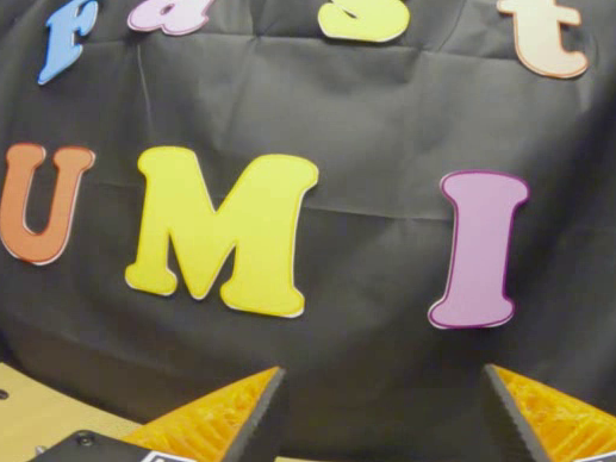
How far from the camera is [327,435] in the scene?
30.87 inches

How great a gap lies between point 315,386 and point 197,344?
0.915 ft

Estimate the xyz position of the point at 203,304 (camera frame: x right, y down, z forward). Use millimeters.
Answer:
(-238, 183, 820)

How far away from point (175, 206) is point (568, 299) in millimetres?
977

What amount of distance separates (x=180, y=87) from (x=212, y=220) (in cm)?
40.1

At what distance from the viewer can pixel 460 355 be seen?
766 millimetres

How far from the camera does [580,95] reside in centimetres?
76.6

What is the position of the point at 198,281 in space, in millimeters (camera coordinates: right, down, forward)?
(-248, 127, 827)

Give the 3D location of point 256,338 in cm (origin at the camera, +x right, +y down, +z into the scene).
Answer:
(-11.7, 26.1, 79.5)

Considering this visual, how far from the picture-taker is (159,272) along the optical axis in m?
0.841

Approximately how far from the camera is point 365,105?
2.759ft

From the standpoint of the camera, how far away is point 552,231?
775 mm

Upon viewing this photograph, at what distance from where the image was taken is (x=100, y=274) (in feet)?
2.817

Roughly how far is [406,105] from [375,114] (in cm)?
8.1

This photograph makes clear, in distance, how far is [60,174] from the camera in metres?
0.820

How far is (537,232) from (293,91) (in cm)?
69.5

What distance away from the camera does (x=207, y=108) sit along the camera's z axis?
0.870 m

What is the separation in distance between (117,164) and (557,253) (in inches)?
43.98
